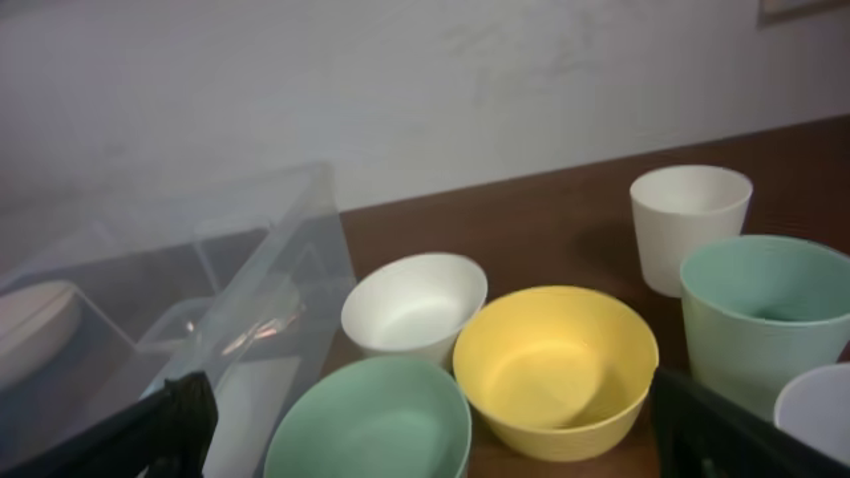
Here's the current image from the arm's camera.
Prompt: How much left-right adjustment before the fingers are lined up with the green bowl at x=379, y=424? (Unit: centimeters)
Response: left: 3.0 cm

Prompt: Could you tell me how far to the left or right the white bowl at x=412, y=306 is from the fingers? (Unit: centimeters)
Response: left: 1.0 cm

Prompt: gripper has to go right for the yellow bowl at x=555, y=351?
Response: yes

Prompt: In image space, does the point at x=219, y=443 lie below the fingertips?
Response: yes

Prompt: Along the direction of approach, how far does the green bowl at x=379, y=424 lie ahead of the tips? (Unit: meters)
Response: 0.144 m

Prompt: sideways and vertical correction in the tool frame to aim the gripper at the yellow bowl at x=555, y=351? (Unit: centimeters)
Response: right: 9.8 cm, down: 13.7 cm

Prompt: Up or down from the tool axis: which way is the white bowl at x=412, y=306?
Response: down

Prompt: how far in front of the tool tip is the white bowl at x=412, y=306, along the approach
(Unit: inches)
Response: 10.6 in

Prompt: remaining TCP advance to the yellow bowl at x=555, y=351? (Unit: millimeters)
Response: 182 mm

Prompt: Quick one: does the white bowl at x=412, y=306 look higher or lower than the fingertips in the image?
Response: higher

